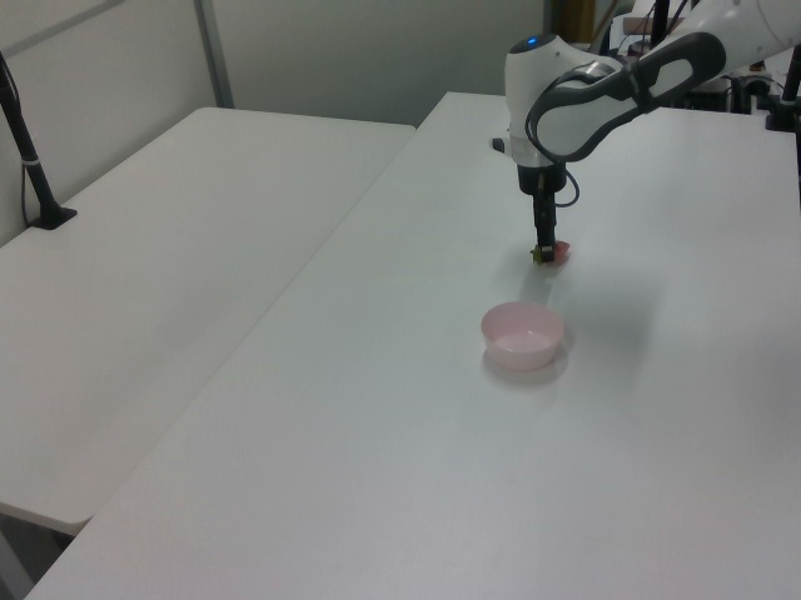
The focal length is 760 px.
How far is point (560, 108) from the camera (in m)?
0.984
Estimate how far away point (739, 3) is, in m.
0.865
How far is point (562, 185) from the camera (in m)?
1.187
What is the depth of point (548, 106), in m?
0.994
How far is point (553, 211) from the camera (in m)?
1.213
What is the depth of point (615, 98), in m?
0.947
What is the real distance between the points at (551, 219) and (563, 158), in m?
0.157
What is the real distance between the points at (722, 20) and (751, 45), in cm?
4.4
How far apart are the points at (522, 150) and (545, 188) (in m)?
0.072
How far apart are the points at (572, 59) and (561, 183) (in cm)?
19.9
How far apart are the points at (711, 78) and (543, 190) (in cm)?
32.6
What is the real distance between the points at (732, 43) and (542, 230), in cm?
39.6
